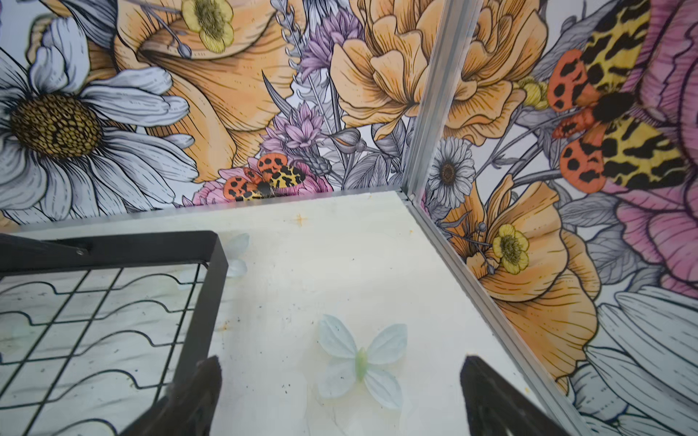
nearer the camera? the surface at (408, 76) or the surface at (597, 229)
surface at (597, 229)
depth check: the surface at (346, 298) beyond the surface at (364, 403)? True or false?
true
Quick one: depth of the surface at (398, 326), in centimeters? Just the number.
30
